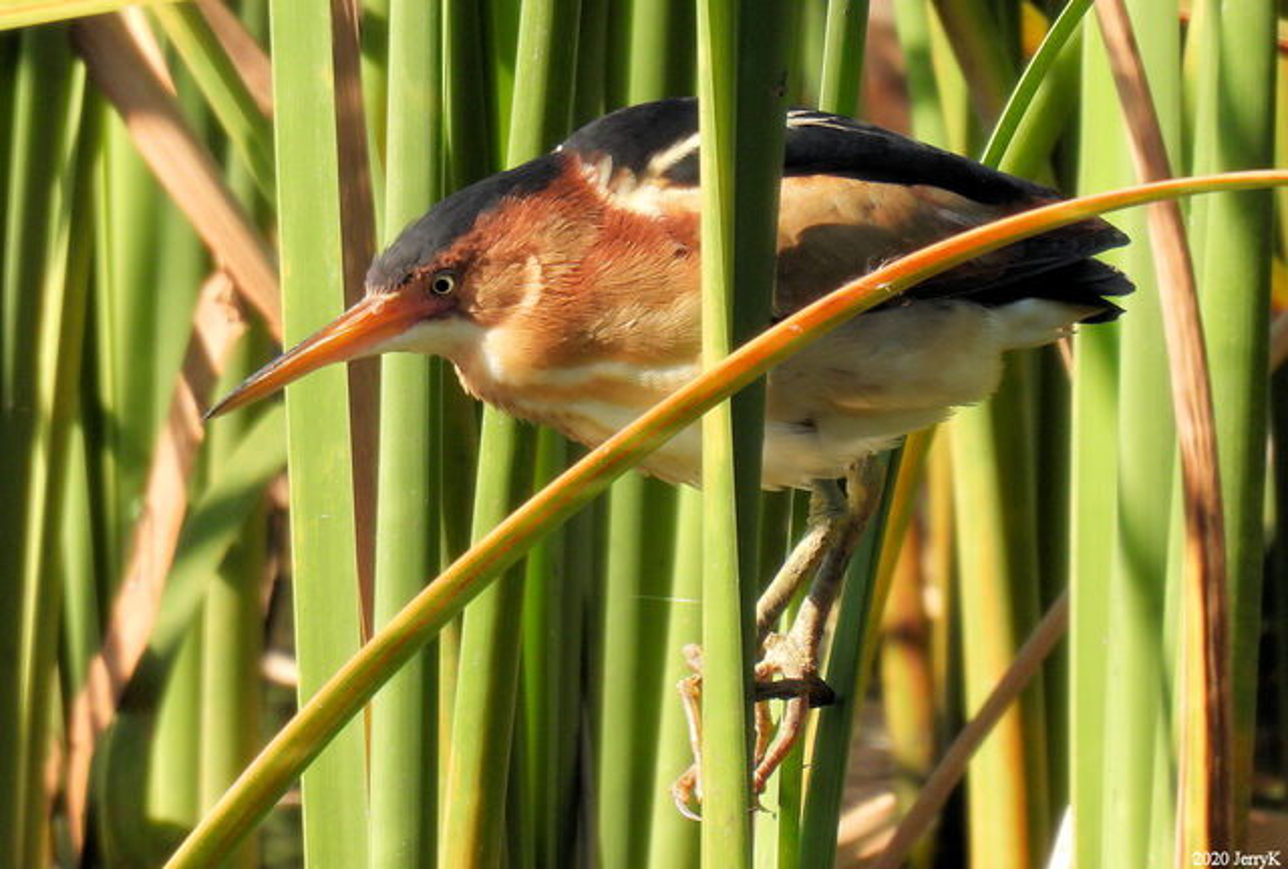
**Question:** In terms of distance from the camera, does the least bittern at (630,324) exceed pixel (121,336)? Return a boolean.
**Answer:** false

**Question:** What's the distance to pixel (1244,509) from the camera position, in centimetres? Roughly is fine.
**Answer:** 59 cm

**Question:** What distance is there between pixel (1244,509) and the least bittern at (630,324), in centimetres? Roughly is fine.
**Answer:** 17 cm

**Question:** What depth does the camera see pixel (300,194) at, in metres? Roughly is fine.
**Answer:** 0.57 m

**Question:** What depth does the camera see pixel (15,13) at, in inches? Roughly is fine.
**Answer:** 24 in

